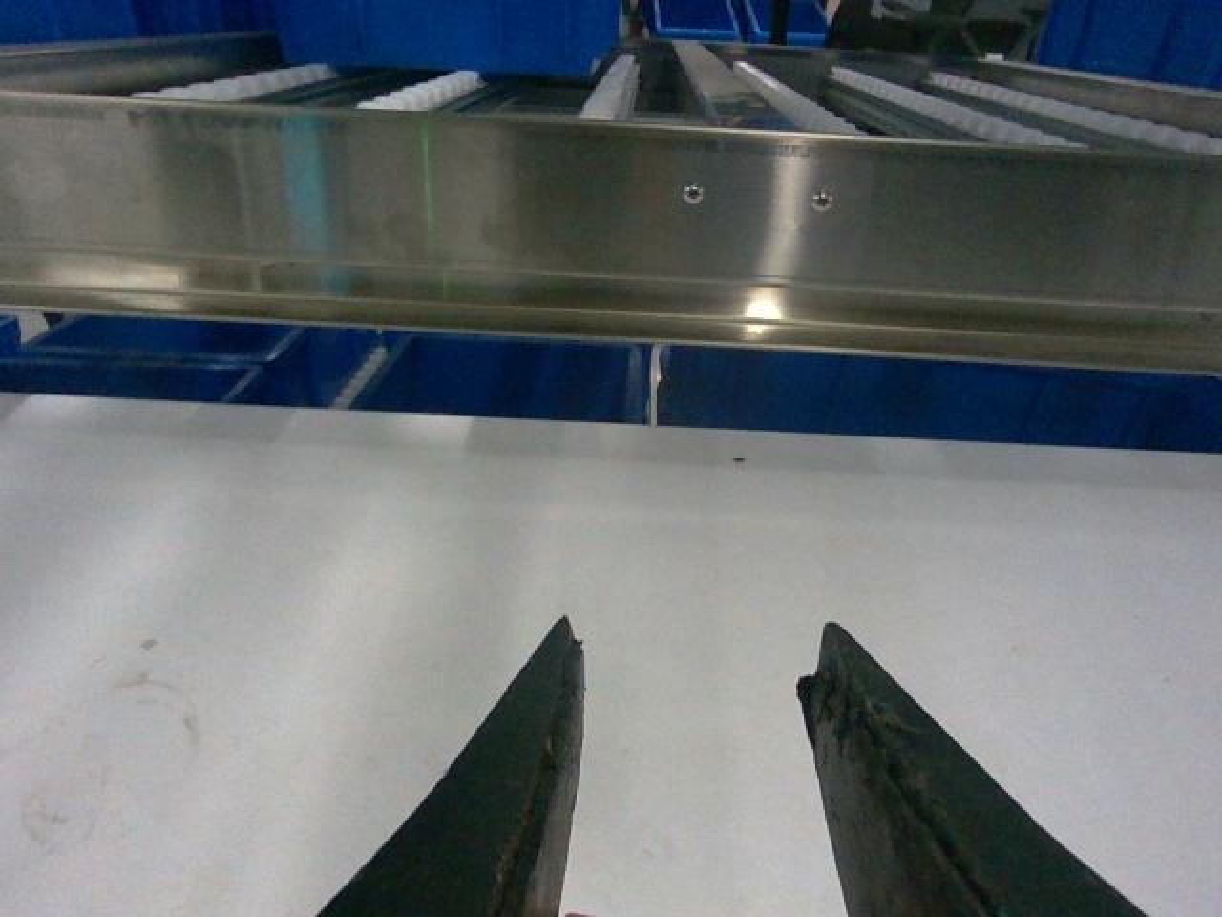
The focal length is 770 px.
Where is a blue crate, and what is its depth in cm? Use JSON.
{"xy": [489, 37], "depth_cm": 75.8}
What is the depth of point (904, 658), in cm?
35.0
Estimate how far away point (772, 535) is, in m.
0.405
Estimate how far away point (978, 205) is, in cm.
34.2
